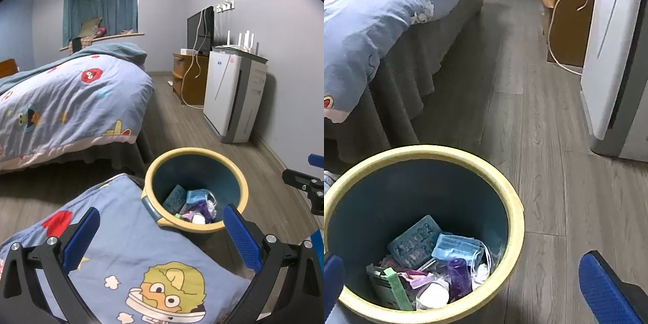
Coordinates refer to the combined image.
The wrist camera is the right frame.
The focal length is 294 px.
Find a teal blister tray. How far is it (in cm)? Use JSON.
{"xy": [414, 238], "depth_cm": 50.4}
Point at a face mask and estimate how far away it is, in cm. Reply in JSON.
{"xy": [457, 245], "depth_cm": 48.0}
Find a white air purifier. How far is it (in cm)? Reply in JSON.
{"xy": [642, 54], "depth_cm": 57.5}
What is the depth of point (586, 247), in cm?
60.0
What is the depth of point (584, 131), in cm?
89.6
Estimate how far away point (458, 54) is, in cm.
134.2
